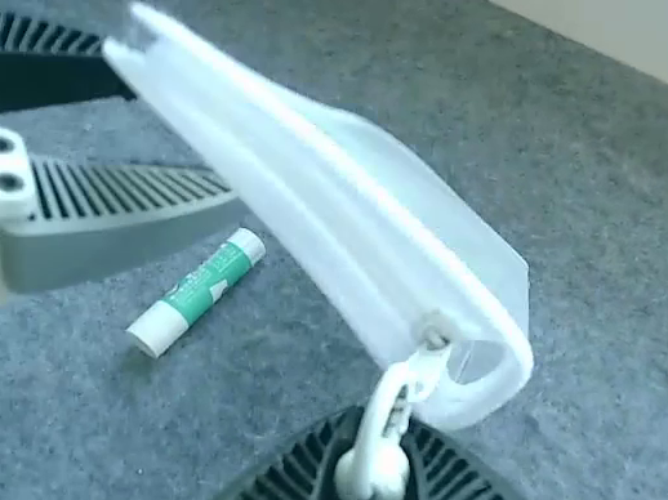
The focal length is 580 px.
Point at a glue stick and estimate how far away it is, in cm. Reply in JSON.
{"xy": [199, 294], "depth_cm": 29.4}
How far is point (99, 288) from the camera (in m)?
0.310
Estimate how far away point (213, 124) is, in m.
0.137
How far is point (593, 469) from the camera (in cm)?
27.2
